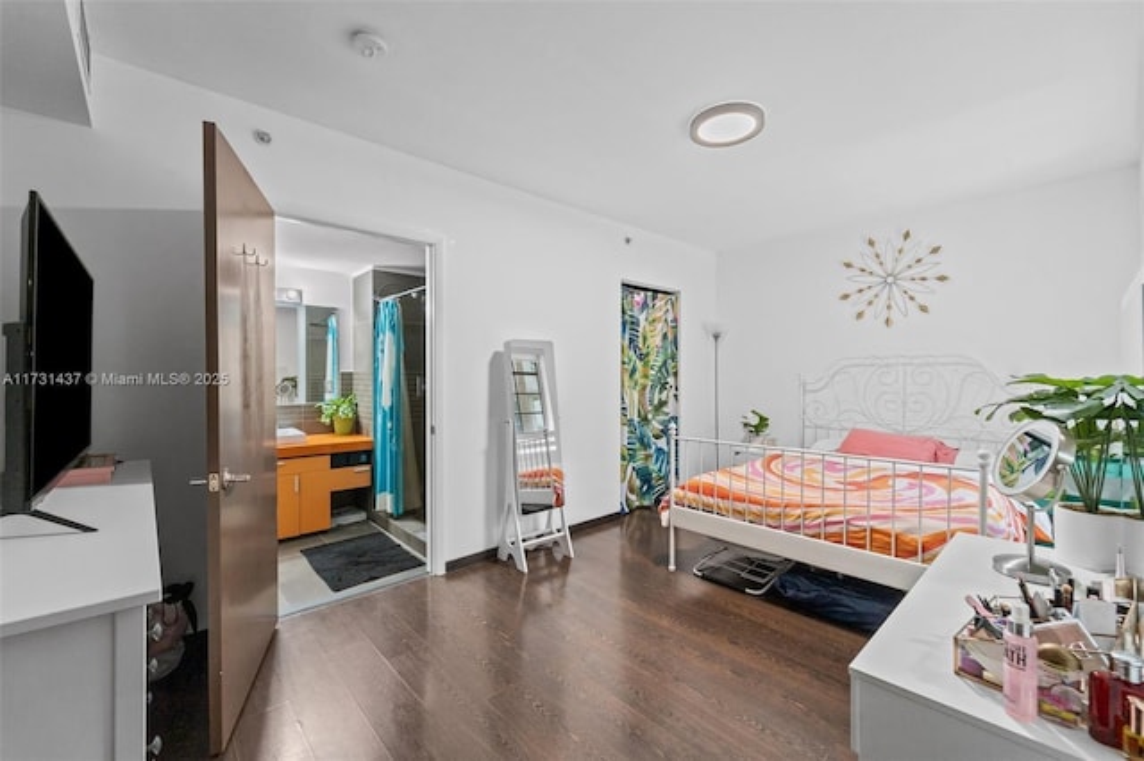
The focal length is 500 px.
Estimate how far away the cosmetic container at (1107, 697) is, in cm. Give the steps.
Endpoints: (1111, 656), (1095, 740)
Physical size ≈ 12.3 cm
Size in the image = √((1111 − 1095)² + (740 − 656)²) = 86 px
Depth = focal length × physical size / size in the image = 500 × 12.3 / 86 = 71.5 cm
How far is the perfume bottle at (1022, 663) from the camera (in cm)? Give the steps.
Endpoints: (1021, 604), (1021, 722)
Physical size ≈ 18.7 cm
Size in the image = 722 − 604 = 118 px
Depth = focal length × physical size / size in the image = 500 × 18.7 / 118 = 79.2 cm
